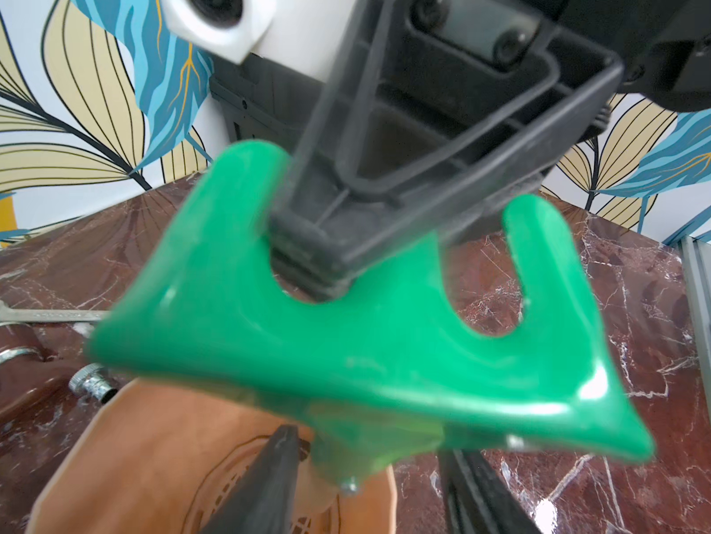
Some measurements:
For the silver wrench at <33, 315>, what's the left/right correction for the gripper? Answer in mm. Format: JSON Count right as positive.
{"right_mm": -312}
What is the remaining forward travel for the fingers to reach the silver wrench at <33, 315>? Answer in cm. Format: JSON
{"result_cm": 16.8}
